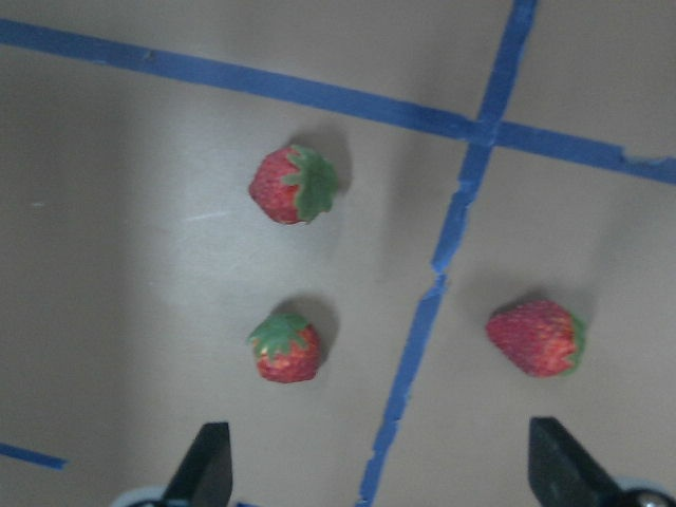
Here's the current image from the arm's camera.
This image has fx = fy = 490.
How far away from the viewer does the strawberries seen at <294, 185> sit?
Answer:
Roughly 17.9 cm.
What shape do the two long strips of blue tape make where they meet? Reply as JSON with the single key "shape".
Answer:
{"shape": "cross"}
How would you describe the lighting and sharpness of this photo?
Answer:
The lighting is dim and the image looks slightly soft.
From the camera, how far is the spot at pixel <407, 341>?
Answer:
Roughly 23.2 cm.
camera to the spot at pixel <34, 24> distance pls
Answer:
Roughly 19.6 cm.
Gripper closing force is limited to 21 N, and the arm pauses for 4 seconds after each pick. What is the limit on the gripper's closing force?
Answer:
21 N
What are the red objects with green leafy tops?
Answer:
Strawberries
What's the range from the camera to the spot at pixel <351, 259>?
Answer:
Roughly 22.0 cm.
